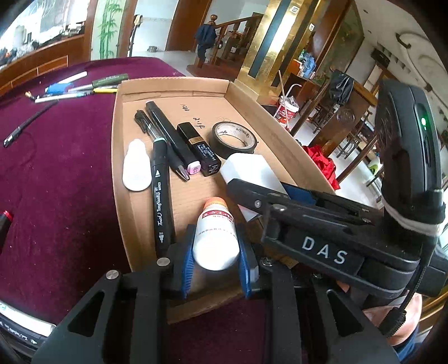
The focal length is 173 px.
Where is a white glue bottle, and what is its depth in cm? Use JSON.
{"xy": [215, 238], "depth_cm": 9.5}
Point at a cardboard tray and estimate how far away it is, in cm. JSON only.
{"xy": [277, 140], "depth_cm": 22.9}
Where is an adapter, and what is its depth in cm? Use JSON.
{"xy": [252, 167], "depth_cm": 14.7}
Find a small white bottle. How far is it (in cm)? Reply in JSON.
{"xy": [136, 167], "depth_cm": 13.5}
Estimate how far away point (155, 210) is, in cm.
12.5
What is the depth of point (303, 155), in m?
0.198
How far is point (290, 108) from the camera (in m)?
1.939
